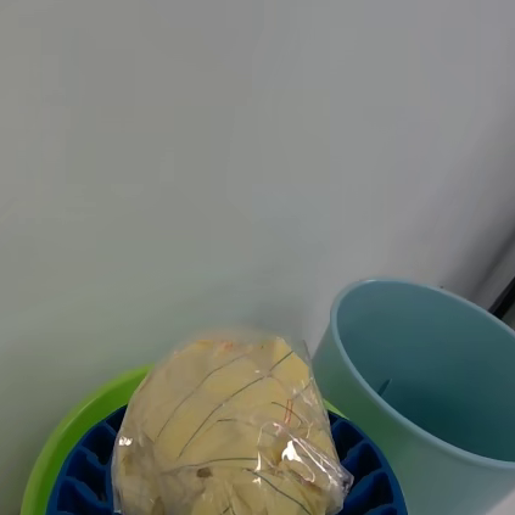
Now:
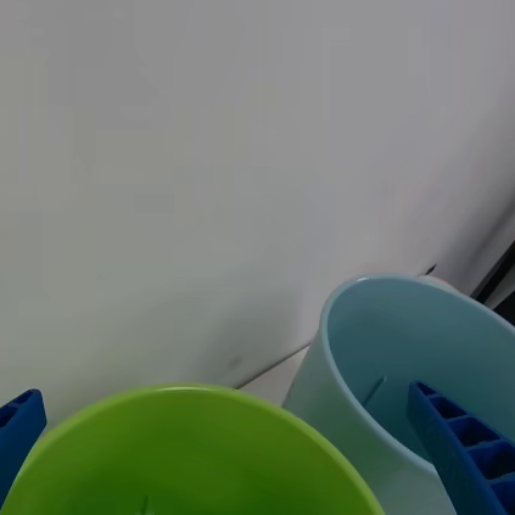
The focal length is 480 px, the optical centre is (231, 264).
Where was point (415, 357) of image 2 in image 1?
[421, 357]
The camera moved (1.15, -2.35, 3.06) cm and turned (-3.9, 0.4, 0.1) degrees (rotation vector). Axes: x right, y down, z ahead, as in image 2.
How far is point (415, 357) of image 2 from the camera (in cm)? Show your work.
In image 1: (421, 357)
Lens distortion: small
Corrected for the turn = (421, 357) rotated by (3.9, -0.4, -0.1) degrees = (415, 323)
Disparity in y = 323 − 357 = -34 px
Pixels from centre = 323 − 264 = 59 px
Depth = (focal length × move down − pixels from centre × move ahead) / disparity = (480 × (-2.35) − 59 × 3.06) / (-34) = (-1128 − 180.54) / (-34) = -1308.54 / (-34) = 38.5 cm
